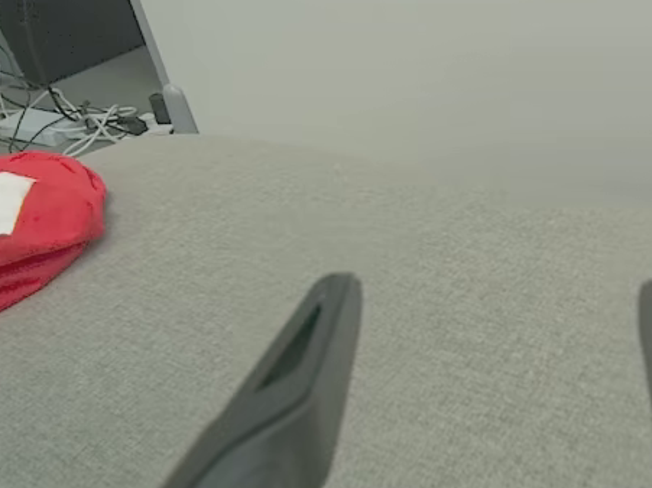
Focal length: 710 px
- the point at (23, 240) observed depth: 15.9 in.
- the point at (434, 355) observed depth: 10.9 in.
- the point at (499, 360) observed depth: 10.5 in.
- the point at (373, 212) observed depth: 16.1 in.
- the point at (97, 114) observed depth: 66.7 in.
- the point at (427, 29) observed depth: 29.2 in.
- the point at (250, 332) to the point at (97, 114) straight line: 58.1 in.
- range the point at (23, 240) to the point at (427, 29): 18.9 in.
